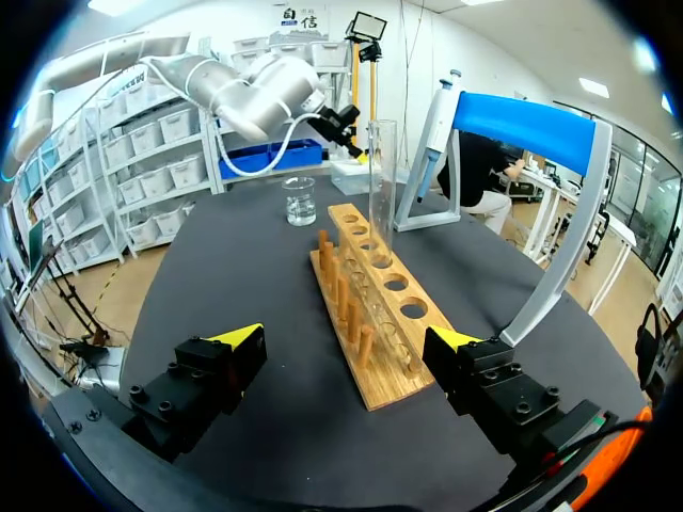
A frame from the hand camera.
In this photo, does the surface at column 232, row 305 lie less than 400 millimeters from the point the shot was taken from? yes
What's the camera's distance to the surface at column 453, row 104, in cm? Maybe 26 centimeters.
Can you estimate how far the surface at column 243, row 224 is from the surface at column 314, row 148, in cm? Approximately 141 centimeters.
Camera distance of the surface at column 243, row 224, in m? I'd say 0.45 meters.
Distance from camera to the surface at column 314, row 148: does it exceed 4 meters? no
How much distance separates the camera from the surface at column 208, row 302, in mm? 270 millimeters, roughly.
